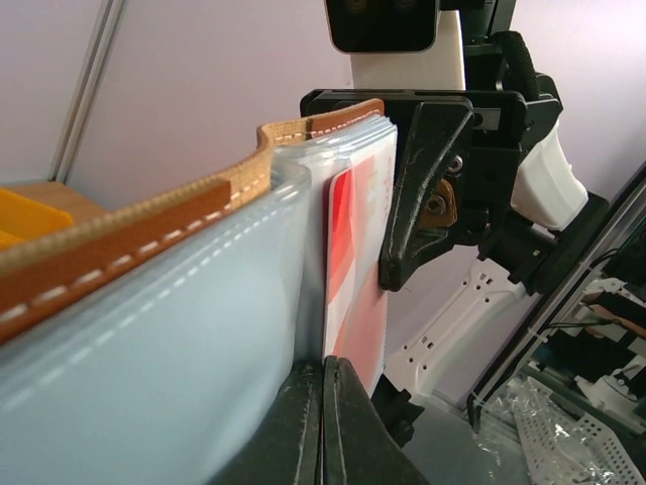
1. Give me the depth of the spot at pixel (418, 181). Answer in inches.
Estimated at 5.2 inches.
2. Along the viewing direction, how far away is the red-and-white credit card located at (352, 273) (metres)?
It's 0.098 metres away.
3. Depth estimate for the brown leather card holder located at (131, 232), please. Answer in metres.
0.049 metres.
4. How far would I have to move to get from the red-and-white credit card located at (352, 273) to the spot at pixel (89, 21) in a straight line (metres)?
~0.880 metres
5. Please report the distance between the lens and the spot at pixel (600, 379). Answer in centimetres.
Depth: 121.9 centimetres.
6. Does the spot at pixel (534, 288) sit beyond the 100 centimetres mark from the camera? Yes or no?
no
